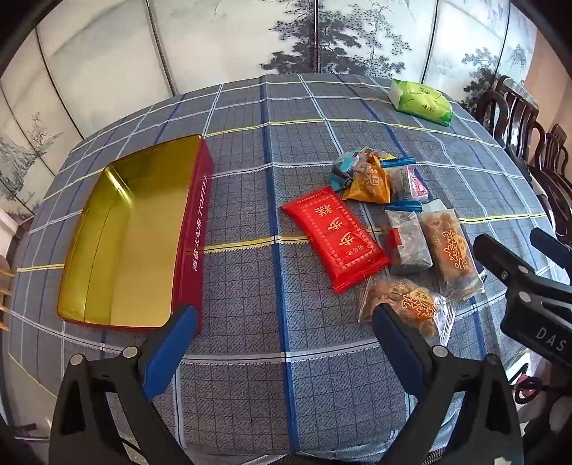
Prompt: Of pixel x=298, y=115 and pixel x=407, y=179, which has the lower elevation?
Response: pixel x=298, y=115

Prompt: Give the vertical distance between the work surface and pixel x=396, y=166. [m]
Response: 0.041 m

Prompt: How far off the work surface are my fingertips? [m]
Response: 0.056 m

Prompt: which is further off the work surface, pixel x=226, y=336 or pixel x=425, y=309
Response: pixel x=425, y=309

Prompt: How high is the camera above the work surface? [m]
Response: 0.187 m

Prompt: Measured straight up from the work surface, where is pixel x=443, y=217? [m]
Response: 0.031 m

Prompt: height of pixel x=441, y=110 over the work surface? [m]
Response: 0.035 m

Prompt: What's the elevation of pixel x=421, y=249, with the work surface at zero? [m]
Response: 0.026 m

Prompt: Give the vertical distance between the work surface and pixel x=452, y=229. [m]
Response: 0.033 m

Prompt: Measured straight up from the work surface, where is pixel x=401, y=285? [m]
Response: 0.017 m

